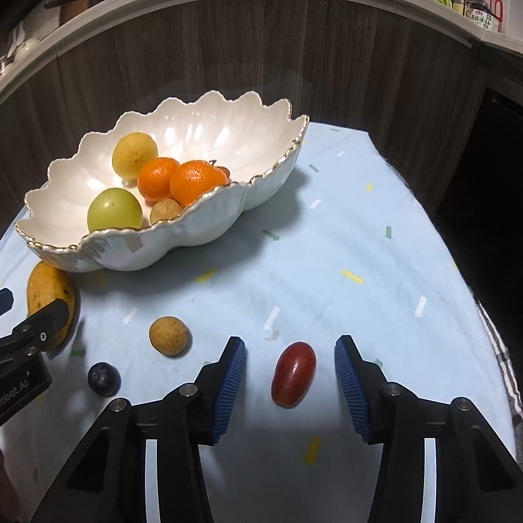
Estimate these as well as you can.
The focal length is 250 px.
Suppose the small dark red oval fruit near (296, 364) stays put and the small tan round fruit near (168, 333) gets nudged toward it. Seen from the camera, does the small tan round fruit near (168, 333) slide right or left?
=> right
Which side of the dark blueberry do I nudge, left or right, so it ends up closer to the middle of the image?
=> left
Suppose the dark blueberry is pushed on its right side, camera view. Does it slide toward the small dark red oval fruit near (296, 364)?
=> no
